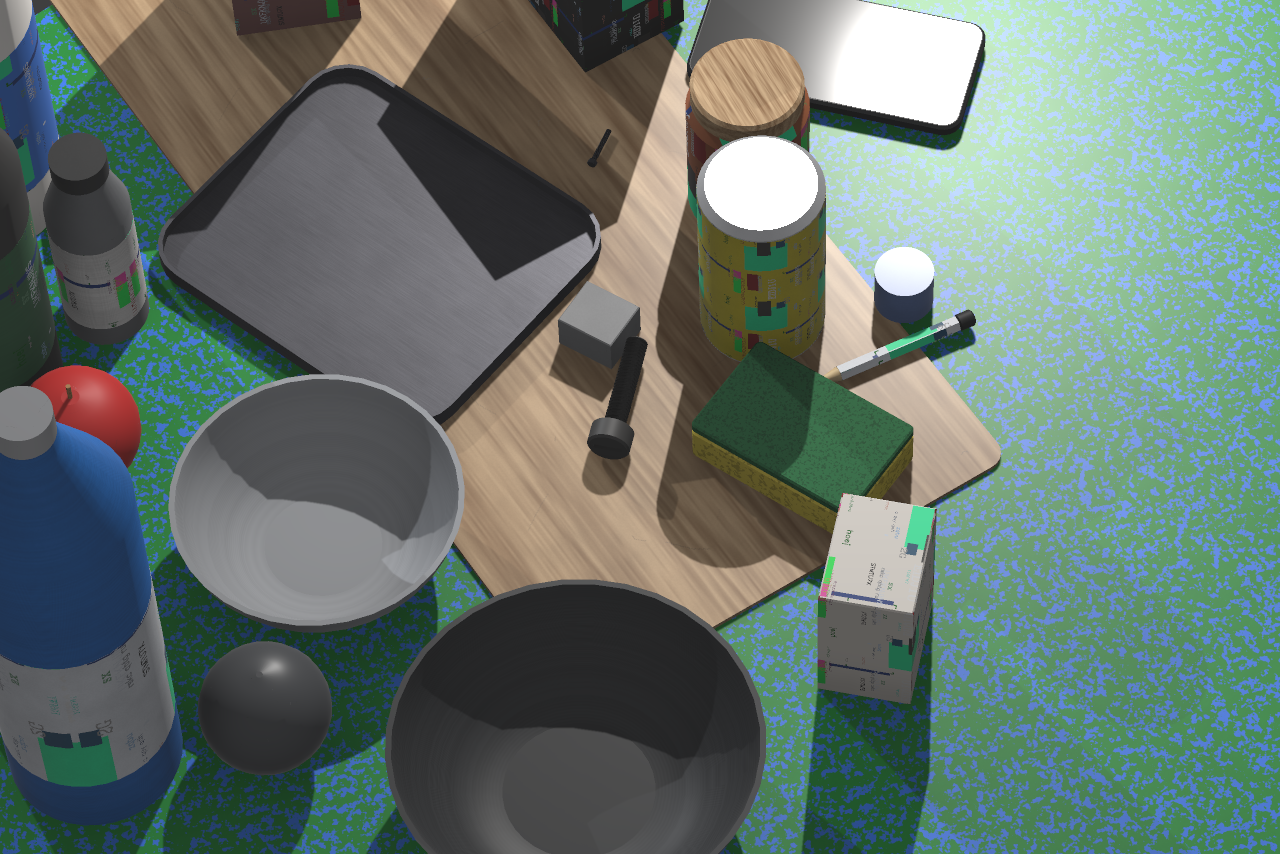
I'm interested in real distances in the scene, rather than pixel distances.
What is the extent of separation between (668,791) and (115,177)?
0.428 meters

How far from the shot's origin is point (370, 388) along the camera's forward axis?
2758mm

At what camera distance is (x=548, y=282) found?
284.2 centimetres

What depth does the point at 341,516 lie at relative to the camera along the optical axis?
276.9cm

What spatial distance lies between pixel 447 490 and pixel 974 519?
27.2 centimetres

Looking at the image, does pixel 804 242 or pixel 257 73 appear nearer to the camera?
pixel 804 242

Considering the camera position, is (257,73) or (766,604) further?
(257,73)

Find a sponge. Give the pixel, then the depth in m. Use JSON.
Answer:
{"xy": [800, 436], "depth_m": 2.755}

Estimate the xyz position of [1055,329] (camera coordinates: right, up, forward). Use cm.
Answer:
(21.9, 5.1, 282.5)

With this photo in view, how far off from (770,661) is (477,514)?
174mm

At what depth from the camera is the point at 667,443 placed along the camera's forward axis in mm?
2790

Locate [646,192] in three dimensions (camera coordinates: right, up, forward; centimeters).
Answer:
(0.3, 12.6, 287.6)

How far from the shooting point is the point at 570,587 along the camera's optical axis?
8.808ft

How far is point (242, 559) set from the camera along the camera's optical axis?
2753 mm

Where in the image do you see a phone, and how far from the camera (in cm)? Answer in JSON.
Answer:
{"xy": [861, 56], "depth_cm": 291.1}

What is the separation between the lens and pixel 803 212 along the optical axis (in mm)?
2718

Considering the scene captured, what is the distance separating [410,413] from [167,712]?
0.215 m

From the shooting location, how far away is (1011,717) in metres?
2.699

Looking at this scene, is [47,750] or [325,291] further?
[325,291]
